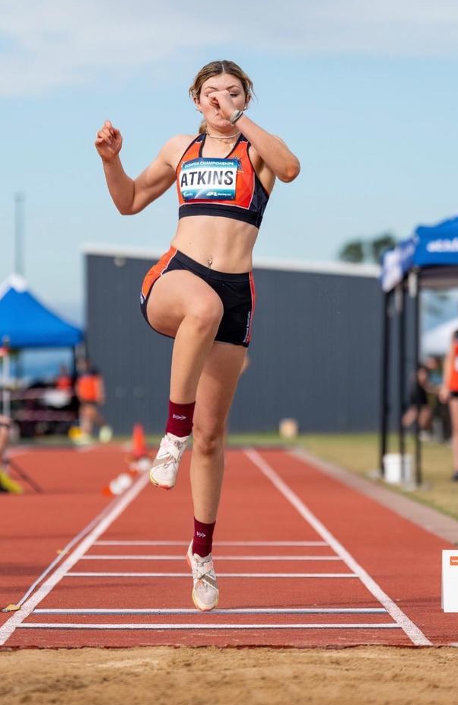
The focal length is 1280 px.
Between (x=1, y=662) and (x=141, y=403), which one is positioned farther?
(x=141, y=403)

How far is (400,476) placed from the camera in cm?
1583

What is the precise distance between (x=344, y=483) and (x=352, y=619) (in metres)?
10.3

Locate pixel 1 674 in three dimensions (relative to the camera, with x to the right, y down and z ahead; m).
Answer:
(-0.77, 1.09, 4.34)

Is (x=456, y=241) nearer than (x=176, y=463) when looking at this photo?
No

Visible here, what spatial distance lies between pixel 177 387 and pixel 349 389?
3481 cm

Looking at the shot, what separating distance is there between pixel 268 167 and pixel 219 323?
696 millimetres

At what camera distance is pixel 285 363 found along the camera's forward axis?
39.2m

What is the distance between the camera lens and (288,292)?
3922cm

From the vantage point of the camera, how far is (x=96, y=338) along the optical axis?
37385 millimetres

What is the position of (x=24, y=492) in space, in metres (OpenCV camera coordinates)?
(-2.39, 1.64, 15.02)

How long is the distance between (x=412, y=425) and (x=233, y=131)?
3104 centimetres

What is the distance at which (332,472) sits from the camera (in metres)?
18.6

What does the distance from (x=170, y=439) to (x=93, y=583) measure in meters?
2.05

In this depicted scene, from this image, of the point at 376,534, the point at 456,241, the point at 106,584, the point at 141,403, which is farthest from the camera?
the point at 141,403

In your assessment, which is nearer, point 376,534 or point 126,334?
point 376,534

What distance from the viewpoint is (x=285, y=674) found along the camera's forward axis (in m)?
4.34

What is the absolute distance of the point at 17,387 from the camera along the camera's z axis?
32.9m

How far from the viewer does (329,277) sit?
37.5 meters

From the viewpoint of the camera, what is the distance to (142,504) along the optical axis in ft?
43.4

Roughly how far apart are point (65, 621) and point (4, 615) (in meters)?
0.34

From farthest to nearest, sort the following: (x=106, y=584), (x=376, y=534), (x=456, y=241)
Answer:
(x=456, y=241) → (x=376, y=534) → (x=106, y=584)

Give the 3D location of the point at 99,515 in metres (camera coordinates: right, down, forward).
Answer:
(-1.20, 1.51, 11.92)
